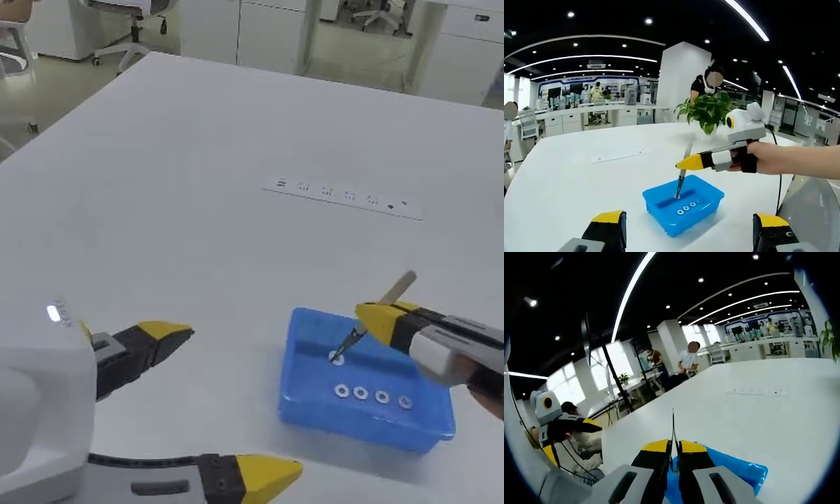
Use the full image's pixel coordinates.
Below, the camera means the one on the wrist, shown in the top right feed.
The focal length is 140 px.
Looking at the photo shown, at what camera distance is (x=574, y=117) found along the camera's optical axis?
2.131 m

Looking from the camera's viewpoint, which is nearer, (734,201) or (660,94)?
(734,201)

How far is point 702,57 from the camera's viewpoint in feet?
10.945

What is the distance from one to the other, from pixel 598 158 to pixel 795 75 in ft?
16.292

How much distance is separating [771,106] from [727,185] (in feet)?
19.689

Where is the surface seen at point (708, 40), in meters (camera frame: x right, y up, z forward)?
(0.790, 2.129, 2.892)

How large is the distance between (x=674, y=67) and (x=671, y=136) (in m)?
2.858

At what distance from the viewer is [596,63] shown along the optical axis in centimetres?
479.9

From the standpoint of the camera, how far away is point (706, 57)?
3.389 metres

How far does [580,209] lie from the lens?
258 millimetres

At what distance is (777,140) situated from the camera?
3.670ft

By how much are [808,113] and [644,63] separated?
701.0 cm

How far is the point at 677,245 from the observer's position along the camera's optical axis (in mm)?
201

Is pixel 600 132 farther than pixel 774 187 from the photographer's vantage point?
Yes

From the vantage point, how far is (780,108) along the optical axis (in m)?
4.617

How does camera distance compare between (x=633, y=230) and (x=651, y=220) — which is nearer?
(x=633, y=230)

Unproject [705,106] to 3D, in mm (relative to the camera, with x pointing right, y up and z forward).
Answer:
(194, 119, 811)
